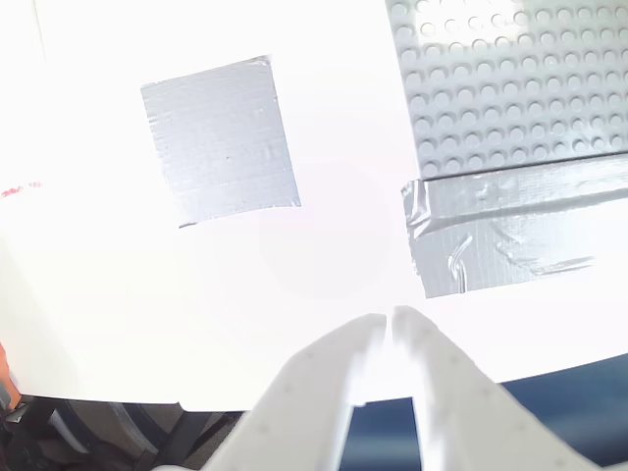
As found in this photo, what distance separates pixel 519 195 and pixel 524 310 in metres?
0.05

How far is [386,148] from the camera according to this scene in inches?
7.31

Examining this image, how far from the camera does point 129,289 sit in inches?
8.73

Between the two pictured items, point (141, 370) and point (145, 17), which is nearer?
point (145, 17)

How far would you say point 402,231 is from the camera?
7.72 inches

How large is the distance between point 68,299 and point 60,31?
0.13 metres

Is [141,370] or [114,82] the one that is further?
[141,370]

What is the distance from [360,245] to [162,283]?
0.286ft

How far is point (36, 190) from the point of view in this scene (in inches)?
8.22

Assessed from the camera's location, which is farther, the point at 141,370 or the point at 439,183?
the point at 141,370

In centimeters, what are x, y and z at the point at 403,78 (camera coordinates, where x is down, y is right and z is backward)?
(-4.5, 2.5, -17.5)

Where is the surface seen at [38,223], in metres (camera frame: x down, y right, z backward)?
(0.006, -0.137, -0.215)

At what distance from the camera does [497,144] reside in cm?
17.9

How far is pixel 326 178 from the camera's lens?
0.19 m

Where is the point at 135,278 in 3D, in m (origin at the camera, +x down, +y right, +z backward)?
(0.029, -0.085, -0.219)

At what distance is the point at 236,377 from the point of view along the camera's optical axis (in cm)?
23.3

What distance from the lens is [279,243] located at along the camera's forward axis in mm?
204

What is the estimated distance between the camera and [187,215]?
0.20m

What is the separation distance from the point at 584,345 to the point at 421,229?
97 mm

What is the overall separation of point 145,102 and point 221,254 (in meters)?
0.07

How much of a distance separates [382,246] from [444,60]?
7.3cm
